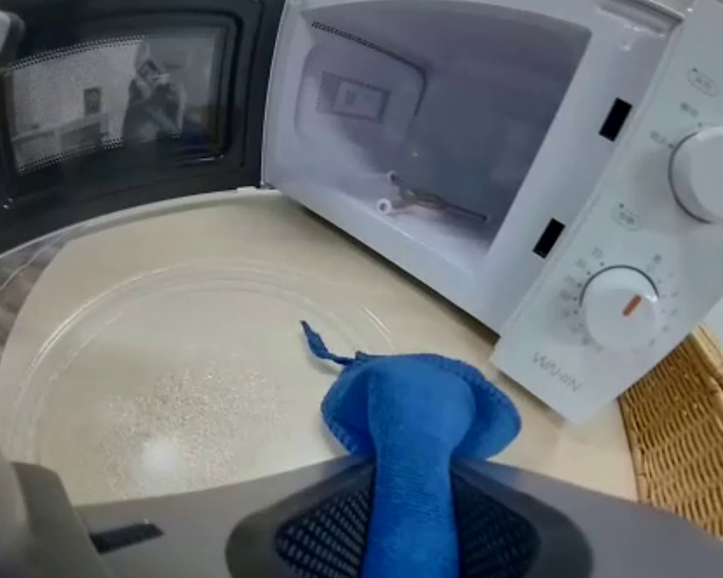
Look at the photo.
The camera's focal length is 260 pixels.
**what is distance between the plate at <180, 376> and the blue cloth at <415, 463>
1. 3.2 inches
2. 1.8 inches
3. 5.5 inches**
3.

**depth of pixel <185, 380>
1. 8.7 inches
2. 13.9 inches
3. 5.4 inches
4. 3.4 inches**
3.

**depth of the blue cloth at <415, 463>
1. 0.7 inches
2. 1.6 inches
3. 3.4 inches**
3.

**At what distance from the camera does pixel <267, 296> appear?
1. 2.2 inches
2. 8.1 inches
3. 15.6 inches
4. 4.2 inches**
2.

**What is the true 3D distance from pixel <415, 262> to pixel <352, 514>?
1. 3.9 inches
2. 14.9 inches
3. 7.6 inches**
3.

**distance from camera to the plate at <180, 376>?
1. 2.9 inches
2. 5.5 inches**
2.

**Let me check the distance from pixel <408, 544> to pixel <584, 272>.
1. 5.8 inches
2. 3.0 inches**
1.

